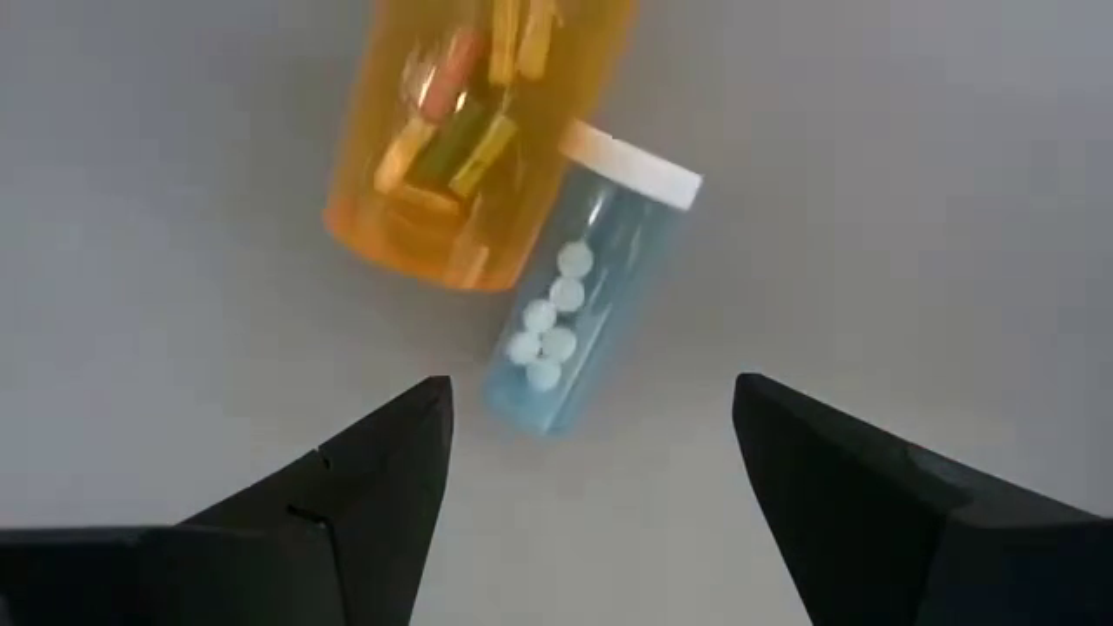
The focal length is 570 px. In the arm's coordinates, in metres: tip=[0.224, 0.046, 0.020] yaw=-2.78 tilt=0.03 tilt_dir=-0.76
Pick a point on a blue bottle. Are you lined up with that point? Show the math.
Blue bottle: pixel (571, 298)
Where the gripper would land: (600, 355)
Offset right in the picture ≈ -0.006 m
Offset up in the picture ≈ 0.014 m
Picture right, in the arm's axes = (cos(yaw), sin(yaw)) = (cos(-2.78), sin(-2.78)) = (-0.935, -0.354)
Picture up, in the arm's axes = (-sin(yaw), cos(yaw)) = (0.354, -0.935)
Move = offset right × picture right + offset up × picture up = -0.006 × (-0.935, -0.354) + 0.014 × (0.354, -0.935) = (0.011, -0.011) m
New position = tip + move = (0.224, 0.046) + (0.011, -0.011) = (0.235, 0.035) m
Distance to move = √(0.011² + (-0.011)²) = 0.016 m
Lined up (within 0.02 m)? 0.016 < 0.02, so yes
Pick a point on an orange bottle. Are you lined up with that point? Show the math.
Orange bottle: pixel (465, 129)
Where the gripper would land: (600, 355)
Offset right in the picture ≈ -0.027 m
Offset up in the picture ≈ 0.051 m
Picture right, in the arm's axes = (cos(yaw), sin(yaw)) = (cos(-2.78), sin(-2.78)) = (-0.935, -0.354)
Picture up, in the arm's axes = (-sin(yaw), cos(yaw)) = (0.354, -0.935)
Move = offset right × picture right + offset up × picture up = -0.027 × (-0.935, -0.354) + 0.051 × (0.354, -0.935) = (0.043, -0.038) m
New position = tip + move = (0.224, 0.046) + (0.043, -0.038) = (0.267, 0.008) m
Distance to move = √(0.043² + (-0.038)²) = 0.057 m
Lined up (within 0.02 m)? 0.057 ≥ 0.02, so no
